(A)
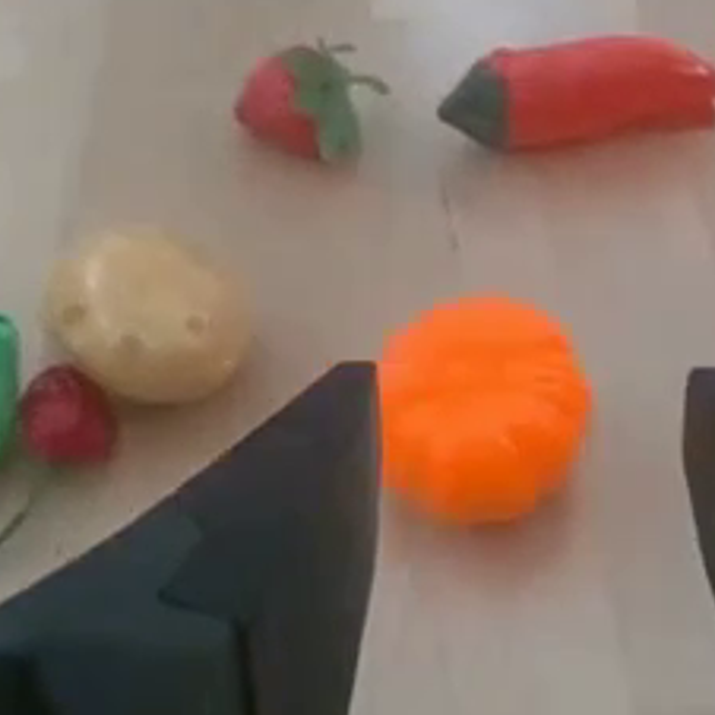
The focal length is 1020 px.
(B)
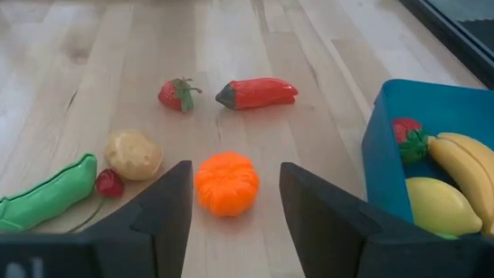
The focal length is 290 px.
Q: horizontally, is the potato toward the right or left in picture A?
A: left
